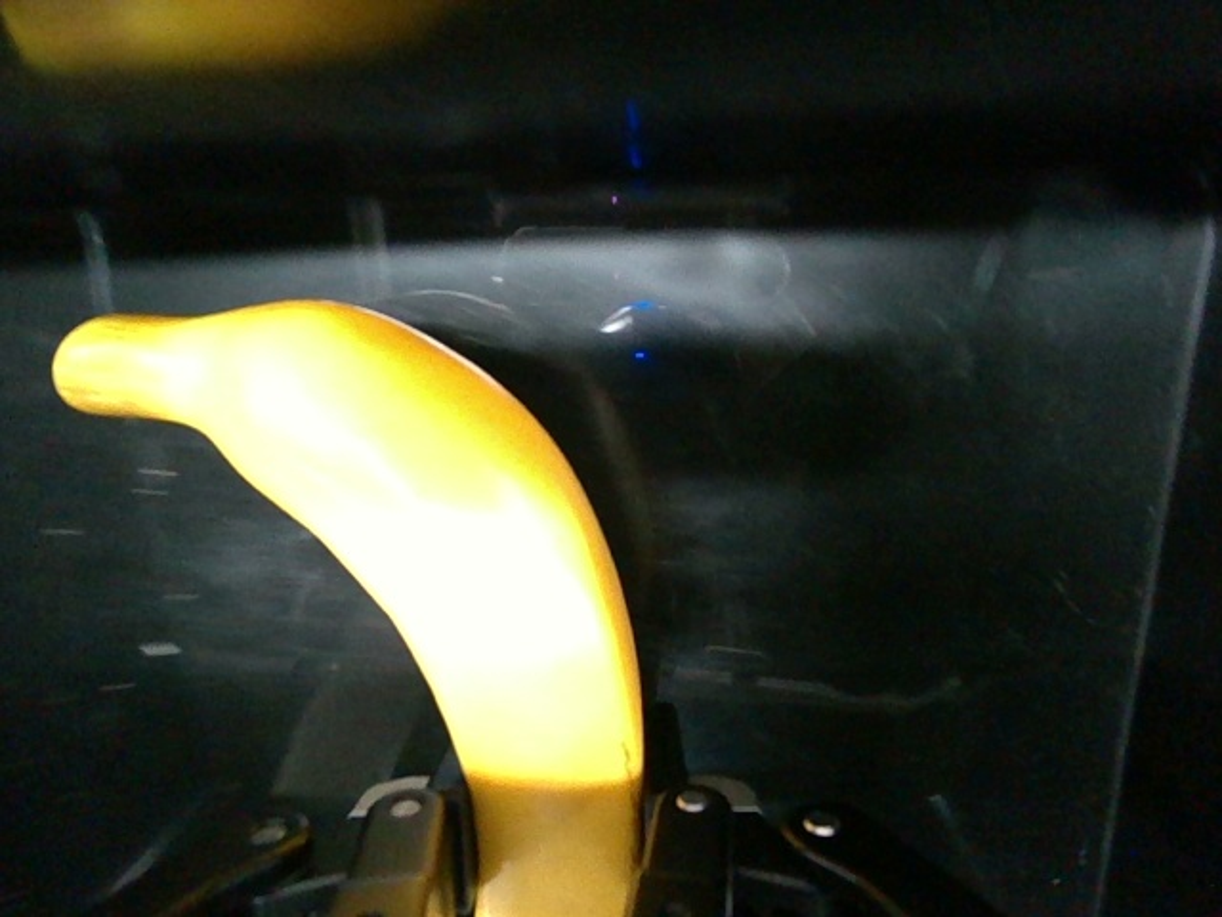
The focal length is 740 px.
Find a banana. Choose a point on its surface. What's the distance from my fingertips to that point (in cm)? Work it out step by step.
Where the fingertips would meet: at (570, 746), depth ≈ 16.4 cm
Banana: at (430, 482), depth ≈ 11.1 cm
Forward = object depth - fingertip depth = 11.1 - 16.4 = -5.3 cm
Right of the fingertips ≈ -1.8 cm
Down from the fingertips ≈ -6.0 cm
Distance = sqrt(forward^2 + right^2 + down^2) = sqrt((-5.3)^2 + (-1.8)^2 + (-6.0)^2) = 8.2 cm
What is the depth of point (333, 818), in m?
0.192
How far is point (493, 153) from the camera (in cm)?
14.6
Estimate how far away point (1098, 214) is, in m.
0.143
